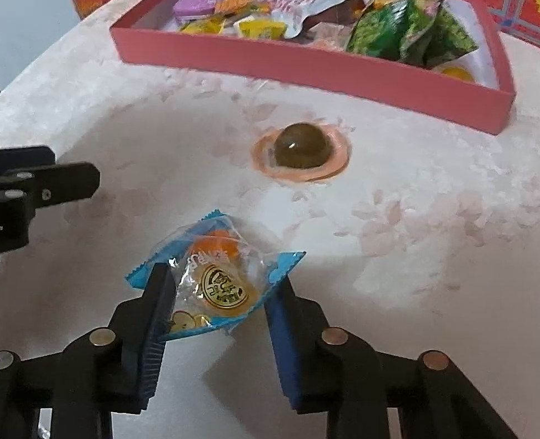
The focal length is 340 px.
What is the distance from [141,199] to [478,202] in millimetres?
174

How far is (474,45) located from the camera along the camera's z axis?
0.536ft

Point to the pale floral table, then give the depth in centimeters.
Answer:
[470, 284], 13.3 centimeters

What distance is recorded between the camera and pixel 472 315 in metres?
0.126

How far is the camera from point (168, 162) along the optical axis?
0.577ft

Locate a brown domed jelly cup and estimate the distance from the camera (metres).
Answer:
(301, 149), 0.160 metres

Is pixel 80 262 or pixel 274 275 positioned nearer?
pixel 274 275

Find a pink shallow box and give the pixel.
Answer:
(304,74)

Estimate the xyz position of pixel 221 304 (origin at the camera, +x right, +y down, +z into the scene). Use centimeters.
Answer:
(-1.5, 2.7, 10.5)

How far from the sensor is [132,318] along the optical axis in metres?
0.084

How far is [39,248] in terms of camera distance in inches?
5.96

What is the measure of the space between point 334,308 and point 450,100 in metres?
0.131

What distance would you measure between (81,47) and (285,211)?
0.849 ft

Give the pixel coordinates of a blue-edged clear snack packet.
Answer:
(220, 284)

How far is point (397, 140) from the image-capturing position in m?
0.175

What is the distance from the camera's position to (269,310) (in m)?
0.104

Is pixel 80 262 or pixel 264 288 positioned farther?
pixel 80 262

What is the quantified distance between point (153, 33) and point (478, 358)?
260 millimetres

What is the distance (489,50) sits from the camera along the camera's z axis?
0.192m

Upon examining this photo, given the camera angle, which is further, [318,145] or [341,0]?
[341,0]

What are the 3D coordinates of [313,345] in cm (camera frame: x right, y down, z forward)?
(1.1, 3.1, 8.1)
